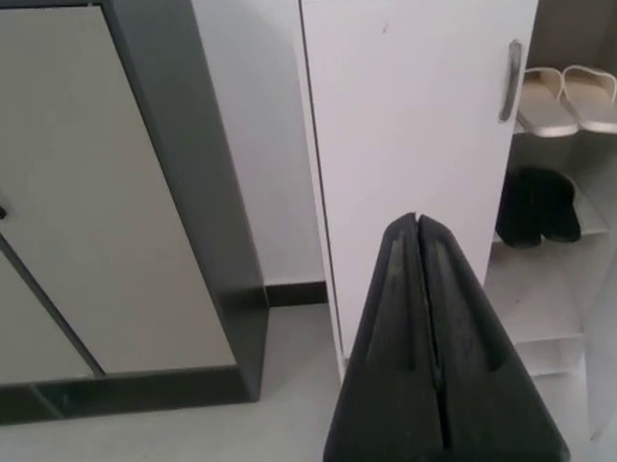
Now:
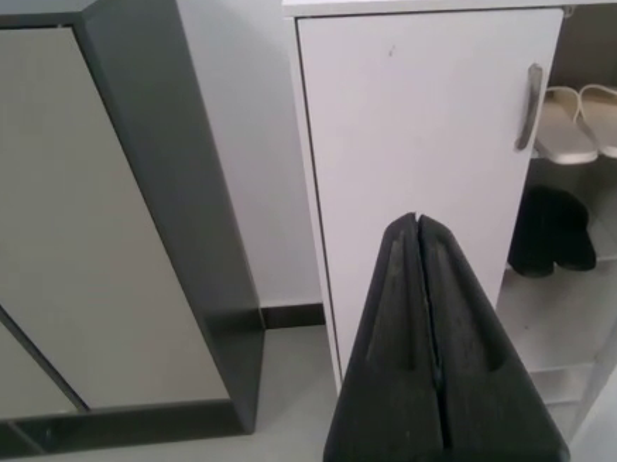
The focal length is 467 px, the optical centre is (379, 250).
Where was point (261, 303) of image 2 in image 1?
[266, 281]
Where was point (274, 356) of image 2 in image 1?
[278, 333]
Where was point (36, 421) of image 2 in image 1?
[54, 385]
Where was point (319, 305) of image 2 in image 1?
[322, 284]
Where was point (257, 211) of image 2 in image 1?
[262, 191]
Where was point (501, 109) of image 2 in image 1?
[486, 83]
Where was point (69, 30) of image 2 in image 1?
[98, 8]
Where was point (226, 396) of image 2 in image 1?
[233, 362]
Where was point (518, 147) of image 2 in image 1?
[501, 119]
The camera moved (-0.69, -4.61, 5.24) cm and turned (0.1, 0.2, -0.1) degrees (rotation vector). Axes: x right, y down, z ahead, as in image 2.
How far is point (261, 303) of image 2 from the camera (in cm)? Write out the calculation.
In image 1: (266, 281)
Lens distortion: small
With the camera's turn undone = (266, 281) rotated by (-0.1, -0.2, 0.1) degrees = (264, 282)
Parallax in y = 282 - 303 = -21 px
Pixels from centre = 282 - 250 = 32 px
Depth = (focal length * move down - pixels from centre * move ahead) / parallax = (467 * (-4.61) - 32 * 5.24) / (-21) = (-2152.87 - 167.68) / (-21) = -2320.55 / (-21) = 110.5 cm
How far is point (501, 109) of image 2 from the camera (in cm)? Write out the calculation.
In image 1: (486, 83)
Lens distortion: small
With the camera's turn undone = (486, 83) rotated by (-0.1, -0.2, 0.1) degrees = (485, 84)
Parallax in y = 84 - 109 = -25 px
Pixels from centre = 84 - 250 = -166 px
Depth = (focal length * move down - pixels from centre * move ahead) / parallax = (467 * (-4.61) - (-166) * 5.24) / (-25) = (-2152.87 - (-869.84)) / (-25) = -1283.03 / (-25) = 51.3 cm
